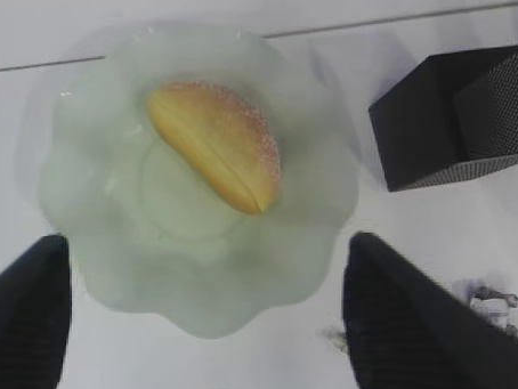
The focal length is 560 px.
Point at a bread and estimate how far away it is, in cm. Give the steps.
Position in the image: (223, 136)
Edges: (170, 83), (276, 190)
Apparent size = √((276 - 170)² + (190 - 83)²) = 151 px
Actual size ≈ 11.1 cm
Distance from the camera = focal length · actual size / apparent size = 560 · 11.1 / 151 = 41.2 cm
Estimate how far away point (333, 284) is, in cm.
43.0
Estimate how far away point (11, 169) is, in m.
0.435
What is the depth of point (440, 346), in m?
0.079
